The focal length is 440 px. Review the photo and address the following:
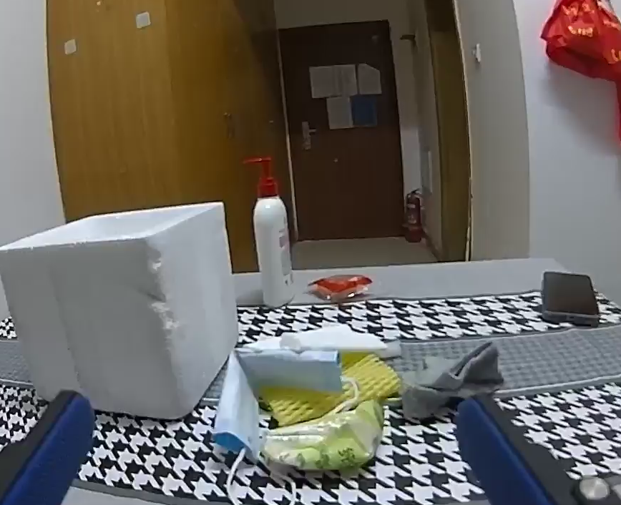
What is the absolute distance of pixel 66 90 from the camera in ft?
5.113

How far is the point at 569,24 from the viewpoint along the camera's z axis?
1113 millimetres

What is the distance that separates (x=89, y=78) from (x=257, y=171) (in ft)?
4.692

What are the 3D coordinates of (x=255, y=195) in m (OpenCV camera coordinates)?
(-0.350, -0.362, 2.761)

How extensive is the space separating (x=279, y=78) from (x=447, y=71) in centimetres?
167.1

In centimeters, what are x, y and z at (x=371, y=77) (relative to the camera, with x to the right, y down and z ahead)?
(58.2, -160.8, 379.7)

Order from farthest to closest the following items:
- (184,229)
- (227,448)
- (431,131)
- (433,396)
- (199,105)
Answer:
(431,131) > (199,105) > (184,229) > (433,396) > (227,448)

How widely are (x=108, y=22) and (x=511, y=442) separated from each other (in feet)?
6.228

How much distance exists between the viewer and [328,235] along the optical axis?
422.0cm

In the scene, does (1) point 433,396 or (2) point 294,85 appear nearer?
(1) point 433,396

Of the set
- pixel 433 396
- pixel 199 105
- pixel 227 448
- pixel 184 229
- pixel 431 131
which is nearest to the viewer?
pixel 227 448

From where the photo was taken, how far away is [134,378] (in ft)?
1.097

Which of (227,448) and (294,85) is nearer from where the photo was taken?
(227,448)

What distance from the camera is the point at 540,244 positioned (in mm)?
1407

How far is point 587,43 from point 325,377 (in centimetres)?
141.5

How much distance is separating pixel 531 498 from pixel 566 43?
151.2 centimetres

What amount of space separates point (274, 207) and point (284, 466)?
0.355 meters

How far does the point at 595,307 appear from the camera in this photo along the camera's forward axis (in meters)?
0.458

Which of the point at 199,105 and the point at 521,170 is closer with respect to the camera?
the point at 521,170

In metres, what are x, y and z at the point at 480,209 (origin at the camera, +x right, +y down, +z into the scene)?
(0.835, -0.211, 2.034)

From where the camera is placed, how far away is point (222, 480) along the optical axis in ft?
0.895

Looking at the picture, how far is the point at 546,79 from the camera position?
49.70 inches

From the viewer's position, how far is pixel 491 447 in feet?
0.293
